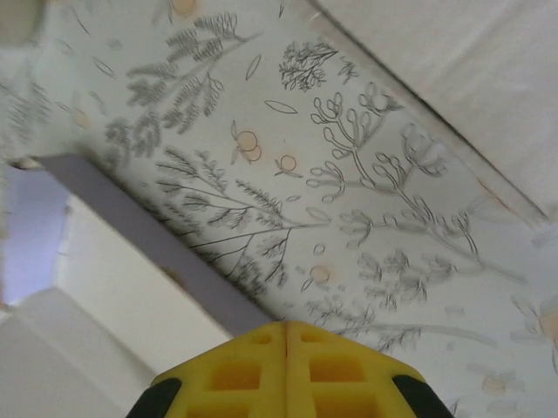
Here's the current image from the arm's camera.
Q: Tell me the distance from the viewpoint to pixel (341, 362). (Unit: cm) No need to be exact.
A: 7
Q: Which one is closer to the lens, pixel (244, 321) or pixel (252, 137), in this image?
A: pixel (252, 137)
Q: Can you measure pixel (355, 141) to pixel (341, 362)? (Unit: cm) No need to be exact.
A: 8
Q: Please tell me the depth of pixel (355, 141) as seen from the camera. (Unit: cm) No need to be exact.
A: 13
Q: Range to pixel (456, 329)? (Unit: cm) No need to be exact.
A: 14
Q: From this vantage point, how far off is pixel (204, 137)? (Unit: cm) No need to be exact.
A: 15
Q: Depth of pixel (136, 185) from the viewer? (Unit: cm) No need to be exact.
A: 18
